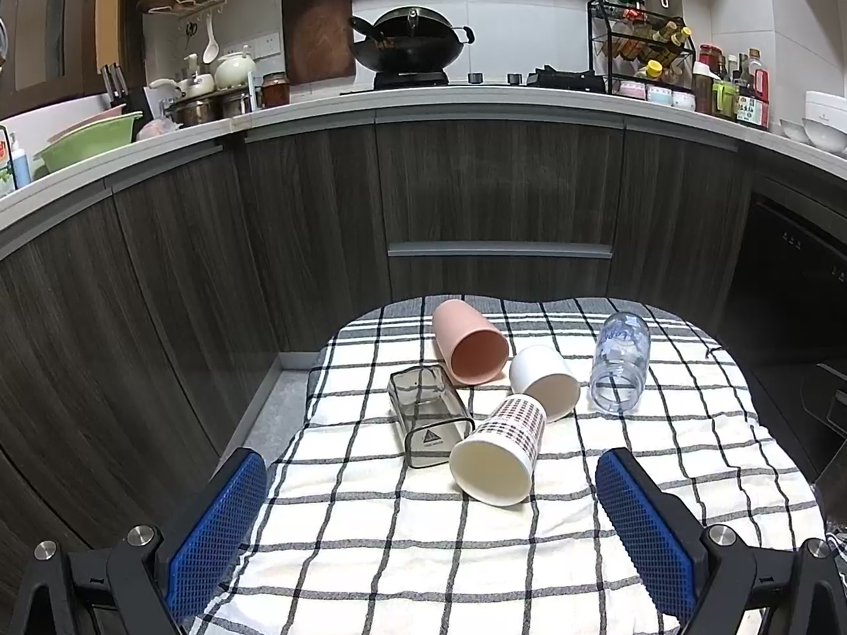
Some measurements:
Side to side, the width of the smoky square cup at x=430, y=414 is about sixty-seven millimetres.
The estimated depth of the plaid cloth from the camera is two hundred forty-nine millimetres.
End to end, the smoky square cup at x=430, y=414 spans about one hundred seven millimetres.
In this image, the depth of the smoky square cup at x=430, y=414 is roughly three hundred sixty-nine millimetres.
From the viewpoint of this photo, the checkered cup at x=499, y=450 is three hundred seven millimetres away.
